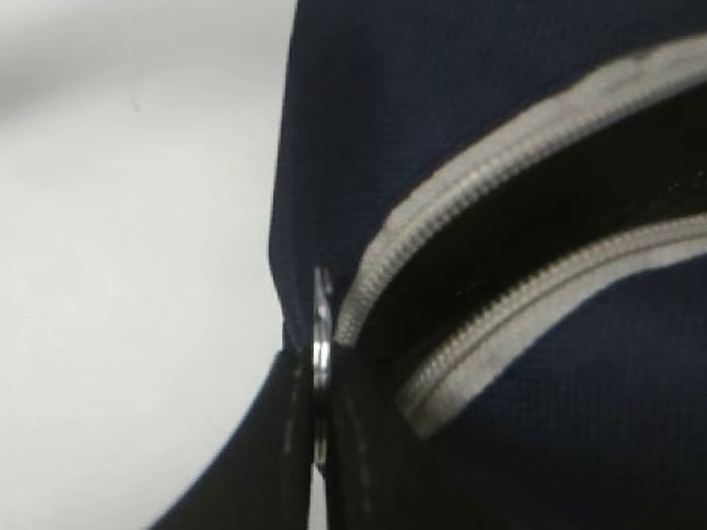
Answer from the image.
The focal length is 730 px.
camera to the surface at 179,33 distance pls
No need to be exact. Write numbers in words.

fifty centimetres

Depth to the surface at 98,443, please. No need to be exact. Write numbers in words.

thirty-three centimetres

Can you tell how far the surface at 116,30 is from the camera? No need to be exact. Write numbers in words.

fifty-one centimetres

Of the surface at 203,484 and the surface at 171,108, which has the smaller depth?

the surface at 203,484

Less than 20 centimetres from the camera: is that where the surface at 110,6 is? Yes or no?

no

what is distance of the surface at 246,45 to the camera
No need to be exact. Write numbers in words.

forty-eight centimetres

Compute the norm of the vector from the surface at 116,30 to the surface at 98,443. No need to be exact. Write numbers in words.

thirty-one centimetres

